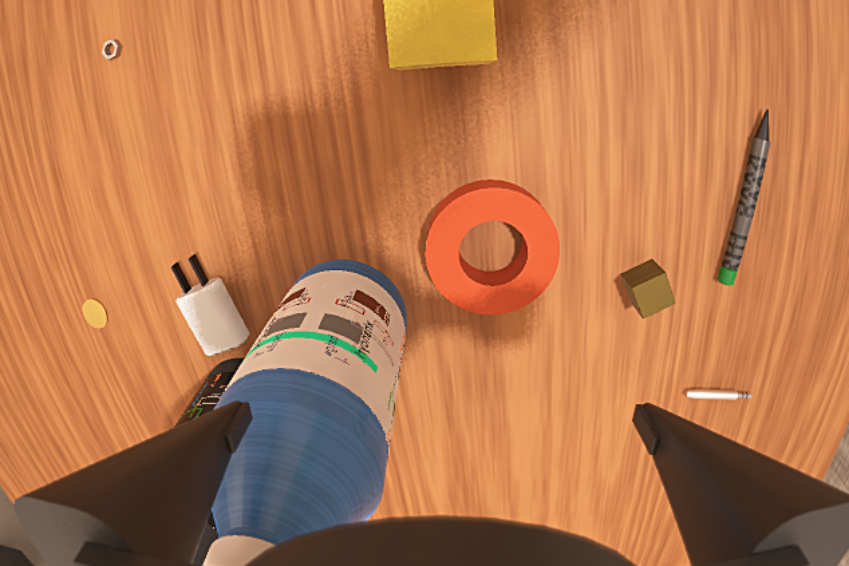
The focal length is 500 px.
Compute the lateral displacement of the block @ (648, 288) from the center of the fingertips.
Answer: 10.2cm to the right, more or less.
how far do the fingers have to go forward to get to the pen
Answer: Roughly 12.2cm.
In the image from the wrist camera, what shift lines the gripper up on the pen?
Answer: Shift it 15.7cm to the right and 3.8cm up.
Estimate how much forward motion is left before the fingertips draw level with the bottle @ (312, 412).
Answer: That'd be 1.5cm.
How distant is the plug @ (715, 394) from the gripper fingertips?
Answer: 23.2cm from the fingertips.
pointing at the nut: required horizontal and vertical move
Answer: 17.1cm to the left and 12.5cm up, roughly.
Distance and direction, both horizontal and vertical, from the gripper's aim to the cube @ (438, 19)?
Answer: Just 0.1cm to the left and 10.8cm up.
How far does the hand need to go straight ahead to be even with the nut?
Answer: 12.5cm.
